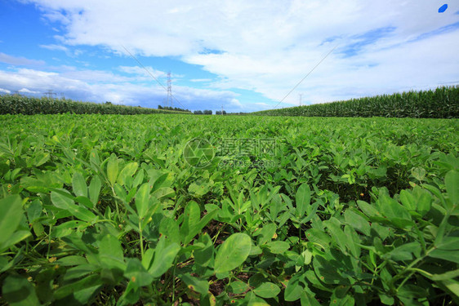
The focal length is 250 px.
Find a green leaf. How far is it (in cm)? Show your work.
Pixel: (77, 286)
Opposite edges: (54, 295), (100, 277)
Span in the image = sqrt((100 - 54)**2 + (295 - 277)**2) = 49 px
True span ~ 5.0 cm
Distance = focal length * true span / span in the image = 250 * 5.0 / 49 = 25.5 cm
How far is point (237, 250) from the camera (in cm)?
30.4
